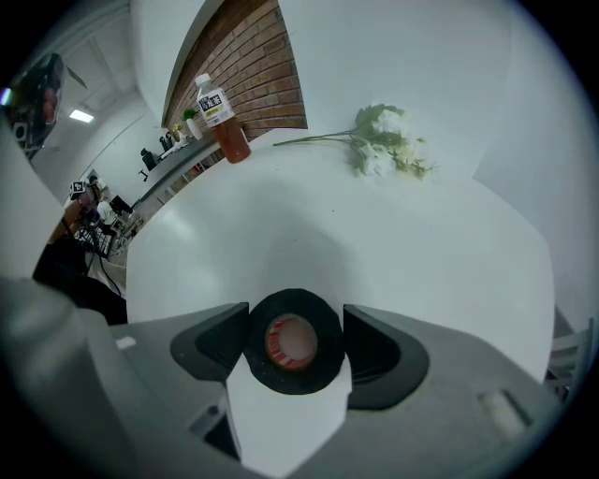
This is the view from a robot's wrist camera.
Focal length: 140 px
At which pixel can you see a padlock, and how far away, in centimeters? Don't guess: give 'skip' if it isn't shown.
skip
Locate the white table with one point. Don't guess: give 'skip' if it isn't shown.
[421, 242]
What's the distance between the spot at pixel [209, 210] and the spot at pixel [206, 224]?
3.9 cm
